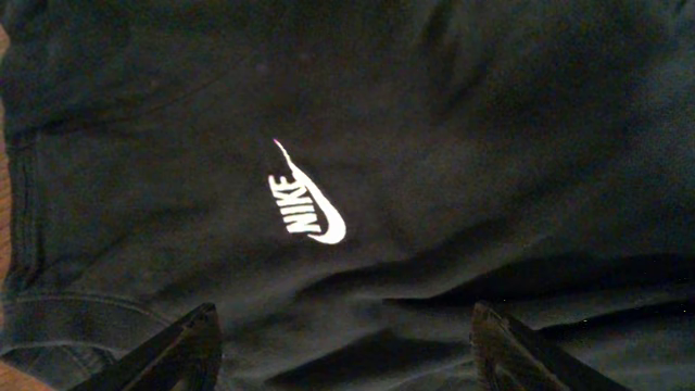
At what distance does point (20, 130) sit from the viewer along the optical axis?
0.161 m

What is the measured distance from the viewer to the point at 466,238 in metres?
0.154

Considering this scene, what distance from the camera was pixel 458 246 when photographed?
0.154 meters

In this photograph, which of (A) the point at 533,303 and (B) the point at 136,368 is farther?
(A) the point at 533,303

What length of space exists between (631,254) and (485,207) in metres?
0.064

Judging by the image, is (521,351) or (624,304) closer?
(521,351)

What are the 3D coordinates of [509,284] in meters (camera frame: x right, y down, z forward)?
(0.071, 0.039, 0.154)

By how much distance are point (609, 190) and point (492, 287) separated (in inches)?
2.54

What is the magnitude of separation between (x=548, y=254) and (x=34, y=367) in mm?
234

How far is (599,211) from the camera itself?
0.149m

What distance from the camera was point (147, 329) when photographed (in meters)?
0.161

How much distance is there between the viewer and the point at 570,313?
0.498ft

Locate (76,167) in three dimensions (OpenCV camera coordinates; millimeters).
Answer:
(-128, -13, 164)

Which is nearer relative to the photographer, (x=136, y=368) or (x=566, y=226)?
(x=136, y=368)

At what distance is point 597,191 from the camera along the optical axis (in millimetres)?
150

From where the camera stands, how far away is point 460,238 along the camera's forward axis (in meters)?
0.154

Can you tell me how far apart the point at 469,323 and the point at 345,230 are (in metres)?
0.068

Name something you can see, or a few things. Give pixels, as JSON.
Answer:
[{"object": "small white chest logo", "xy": [307, 204]}, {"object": "cloth", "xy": [490, 163]}]
